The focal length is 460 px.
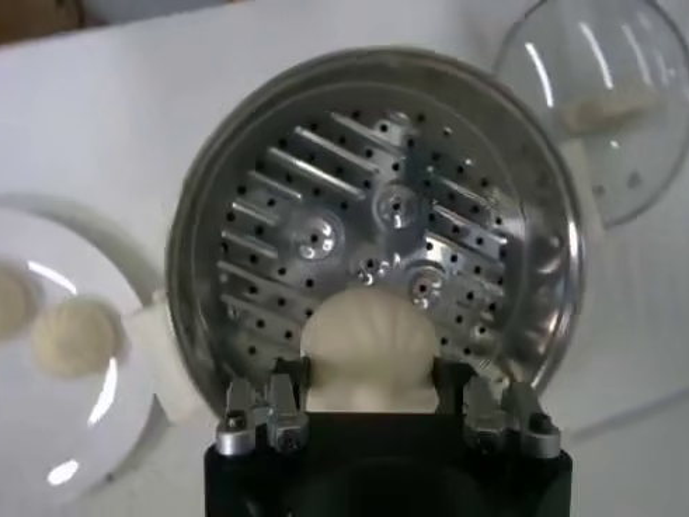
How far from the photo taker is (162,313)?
11.90 inches

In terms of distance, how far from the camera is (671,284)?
60.3 centimetres

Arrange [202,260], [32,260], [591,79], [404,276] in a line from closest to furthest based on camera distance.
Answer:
[202,260] → [404,276] → [32,260] → [591,79]

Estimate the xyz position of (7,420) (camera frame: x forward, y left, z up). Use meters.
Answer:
(0.475, 0.349, -0.168)

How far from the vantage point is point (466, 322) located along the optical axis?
39.5 centimetres

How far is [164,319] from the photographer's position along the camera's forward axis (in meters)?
0.30

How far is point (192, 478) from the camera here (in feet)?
1.71

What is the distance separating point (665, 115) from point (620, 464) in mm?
432

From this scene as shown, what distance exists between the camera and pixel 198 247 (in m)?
0.33

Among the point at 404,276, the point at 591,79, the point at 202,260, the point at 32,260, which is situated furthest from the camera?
the point at 591,79

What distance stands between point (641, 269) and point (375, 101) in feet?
1.49

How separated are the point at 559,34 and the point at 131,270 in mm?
552

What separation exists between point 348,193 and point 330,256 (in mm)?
52

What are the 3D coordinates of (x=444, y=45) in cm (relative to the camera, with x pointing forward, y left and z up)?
(51.7, -11.2, 24.0)

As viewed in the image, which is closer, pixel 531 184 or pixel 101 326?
pixel 531 184

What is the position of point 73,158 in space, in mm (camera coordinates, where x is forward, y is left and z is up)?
(462, 272, 101)

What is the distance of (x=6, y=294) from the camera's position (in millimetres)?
453

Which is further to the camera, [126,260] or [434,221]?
[126,260]

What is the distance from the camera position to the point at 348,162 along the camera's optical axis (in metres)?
0.36

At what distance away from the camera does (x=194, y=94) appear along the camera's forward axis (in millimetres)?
477

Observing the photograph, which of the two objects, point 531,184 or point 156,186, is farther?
point 156,186

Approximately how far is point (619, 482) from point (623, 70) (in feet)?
1.59

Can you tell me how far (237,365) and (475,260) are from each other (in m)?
0.22
